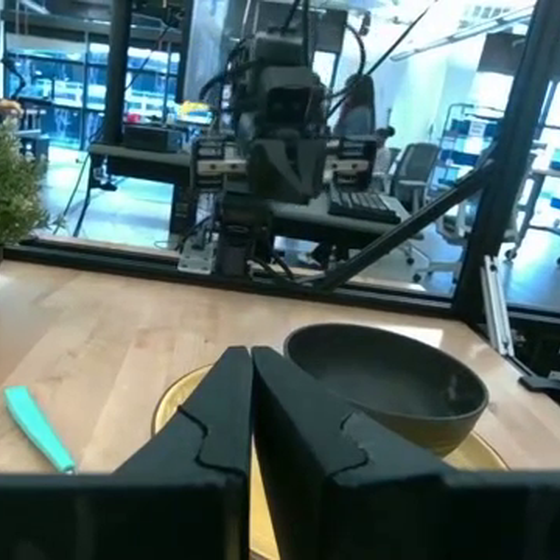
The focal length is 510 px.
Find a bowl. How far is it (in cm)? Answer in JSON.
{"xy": [391, 374], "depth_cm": 42.5}
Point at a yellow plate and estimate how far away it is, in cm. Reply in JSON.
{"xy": [473, 458], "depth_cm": 39.3}
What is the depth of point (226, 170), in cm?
50.3
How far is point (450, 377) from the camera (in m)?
0.401
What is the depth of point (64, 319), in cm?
58.4
